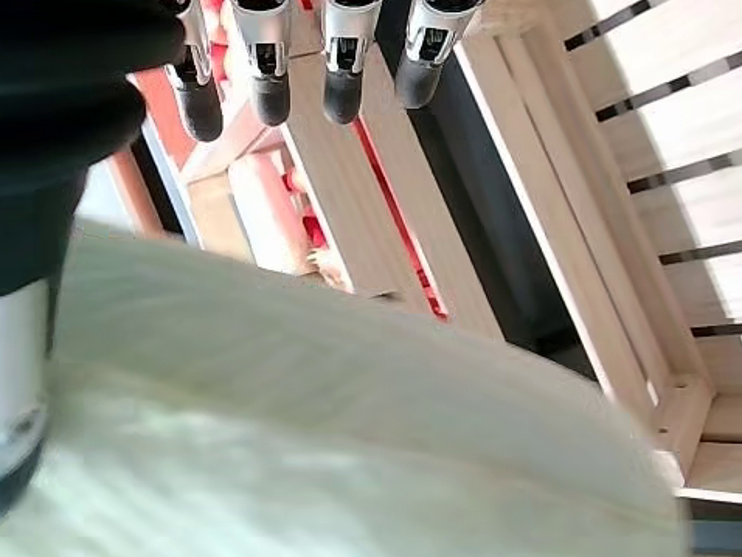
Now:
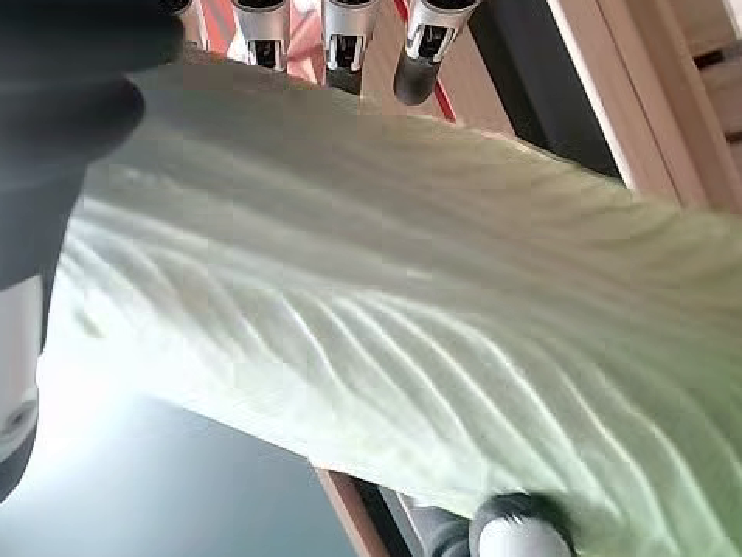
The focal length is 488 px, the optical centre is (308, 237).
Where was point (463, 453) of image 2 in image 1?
out of view
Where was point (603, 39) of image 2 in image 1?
[541, 161]
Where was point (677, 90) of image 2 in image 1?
[611, 211]
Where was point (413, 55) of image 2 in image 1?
on the gripper
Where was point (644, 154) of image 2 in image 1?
[582, 270]
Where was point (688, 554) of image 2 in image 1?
out of view
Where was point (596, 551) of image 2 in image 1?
out of view
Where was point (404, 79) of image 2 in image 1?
on the gripper
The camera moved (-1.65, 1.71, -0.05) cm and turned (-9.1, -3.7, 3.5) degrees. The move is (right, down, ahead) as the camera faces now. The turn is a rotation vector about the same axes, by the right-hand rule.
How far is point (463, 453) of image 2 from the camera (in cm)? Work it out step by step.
Same point in image 1: out of view, so can't triangulate
Depth by eye ≈ 9.8 cm
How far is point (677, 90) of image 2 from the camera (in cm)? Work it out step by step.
Same point in image 1: (611, 211)
Lens distortion: small
With the camera's turn undone = (611, 211) rotated by (9.1, 3.7, -3.5) degrees = (660, 108)
Parallax in y = 108 − 90 = 18 px
Pixels from centre = 108 − 237 = -129 px
Depth = (focal length × move down − pixels from centre × move ahead) ÷ parallax = (488 × 1.71 − (-129) × (-0.05)) ÷ 18 = (834.48 − 6.45) ÷ 18 = 828.03 ÷ 18 = 46.0 cm
